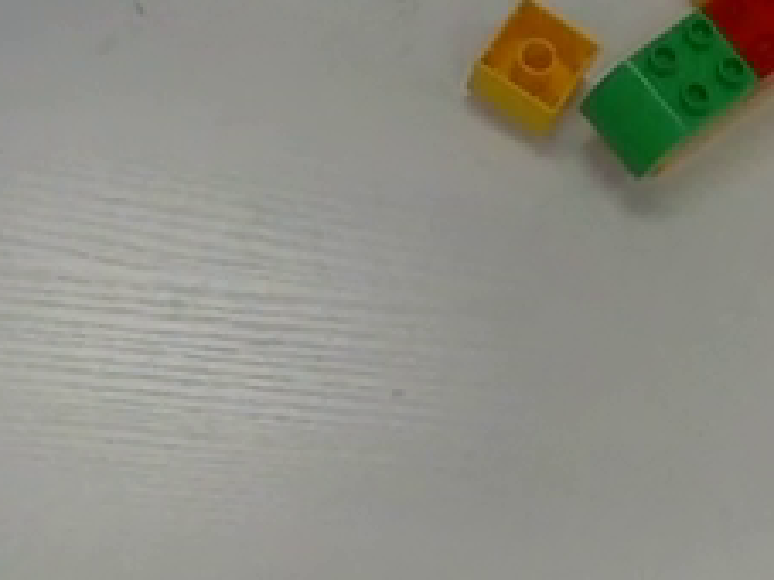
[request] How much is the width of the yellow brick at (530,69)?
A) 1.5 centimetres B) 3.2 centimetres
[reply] B) 3.2 centimetres
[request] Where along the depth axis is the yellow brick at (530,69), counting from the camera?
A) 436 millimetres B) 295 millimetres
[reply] A) 436 millimetres
